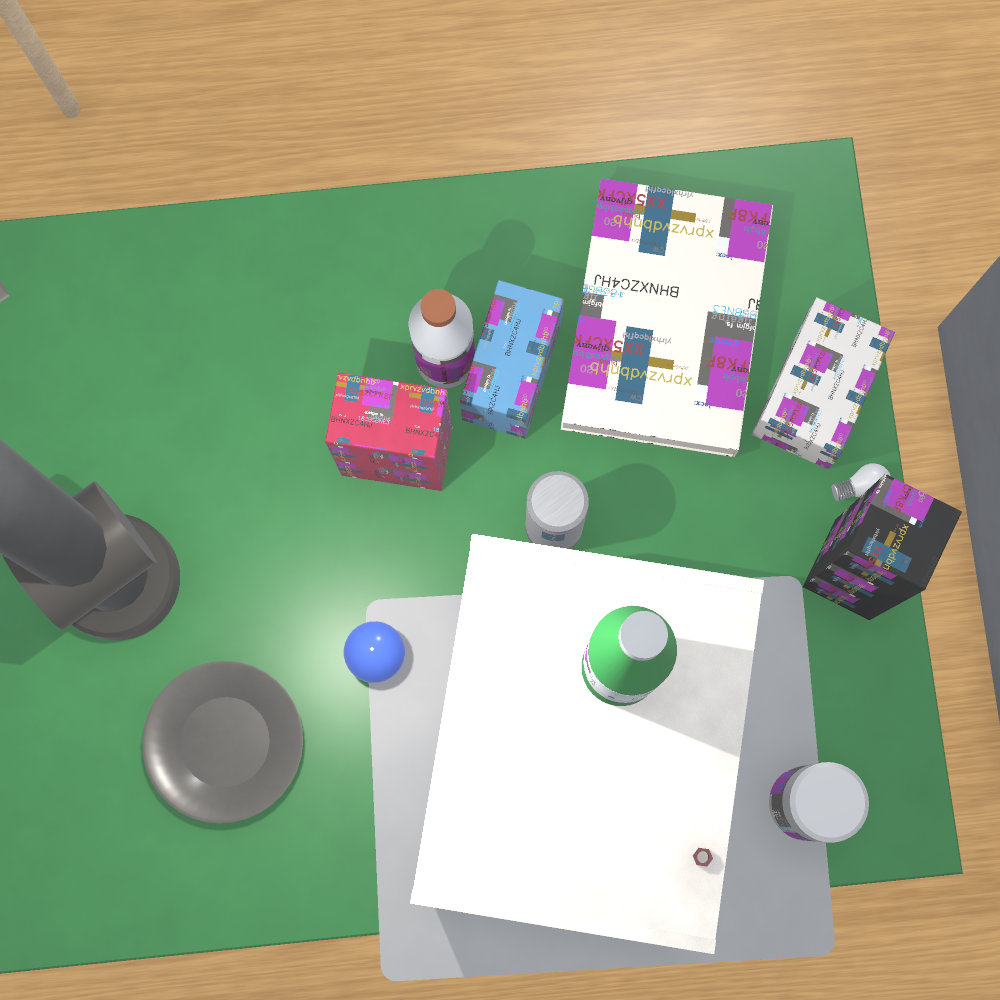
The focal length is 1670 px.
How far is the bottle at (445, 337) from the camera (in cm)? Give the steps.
Real span ~ 5.4 cm
Edges: (412, 341), (473, 335)
Span in pixels = sqrt((473 - 412)**2 + (341 - 335)**2) = 61 px
Depth = focal length * real span / span in pixels = 1670 * 5.4 / 61 = 147.8 cm
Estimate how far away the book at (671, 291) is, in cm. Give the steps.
Real span ~ 24.4 cm
Edges: (648, 443), (687, 192)
Span in pixels = sqrt((687 - 648)**2 + (443 - 192)**2) = 254 px
Depth = focal length * real span / span in pixels = 1670 * 24.4 / 254 = 160.4 cm
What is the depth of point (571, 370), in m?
1.552
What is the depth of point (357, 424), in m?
1.426
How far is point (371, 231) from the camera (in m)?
1.610
